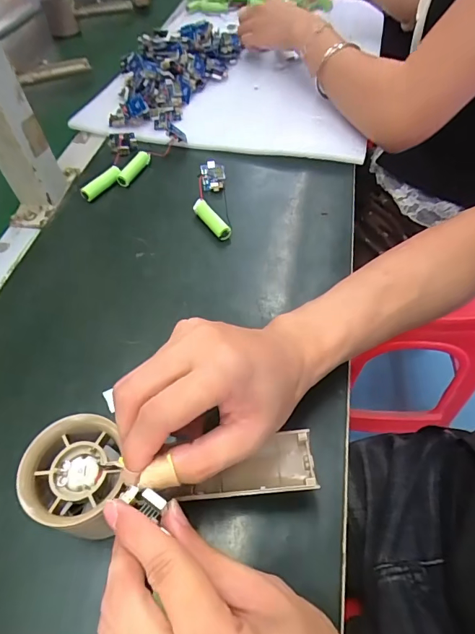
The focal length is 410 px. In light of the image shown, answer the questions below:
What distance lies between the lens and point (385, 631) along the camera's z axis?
34.4cm

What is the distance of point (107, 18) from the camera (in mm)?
727

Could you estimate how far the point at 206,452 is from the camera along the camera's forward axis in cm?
19.7

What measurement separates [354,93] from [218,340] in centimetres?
38.8

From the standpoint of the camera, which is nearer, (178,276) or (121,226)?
(178,276)

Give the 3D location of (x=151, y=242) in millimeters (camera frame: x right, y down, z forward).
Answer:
(-83, -71, 389)

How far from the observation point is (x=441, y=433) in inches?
19.16

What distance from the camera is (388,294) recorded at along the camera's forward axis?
295 millimetres

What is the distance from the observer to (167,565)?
0.528 feet

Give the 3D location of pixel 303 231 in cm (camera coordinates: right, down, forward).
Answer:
(6.4, -8.3, 39.1)

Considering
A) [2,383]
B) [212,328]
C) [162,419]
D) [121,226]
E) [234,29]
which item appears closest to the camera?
[162,419]

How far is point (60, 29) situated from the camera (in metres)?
0.733

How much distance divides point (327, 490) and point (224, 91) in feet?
1.684

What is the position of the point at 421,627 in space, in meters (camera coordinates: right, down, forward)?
(0.155, 0.262, 0.342)

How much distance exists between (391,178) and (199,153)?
1.017 ft

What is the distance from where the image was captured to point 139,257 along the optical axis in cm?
38.2

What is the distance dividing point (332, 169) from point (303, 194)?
0.060 m

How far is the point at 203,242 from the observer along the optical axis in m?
0.394

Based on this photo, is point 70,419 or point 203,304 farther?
point 203,304

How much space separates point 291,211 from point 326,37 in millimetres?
249

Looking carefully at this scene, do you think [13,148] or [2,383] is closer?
[2,383]

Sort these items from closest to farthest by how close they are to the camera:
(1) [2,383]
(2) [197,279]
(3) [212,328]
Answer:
(3) [212,328]
(1) [2,383]
(2) [197,279]

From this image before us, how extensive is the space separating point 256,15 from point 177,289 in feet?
1.448
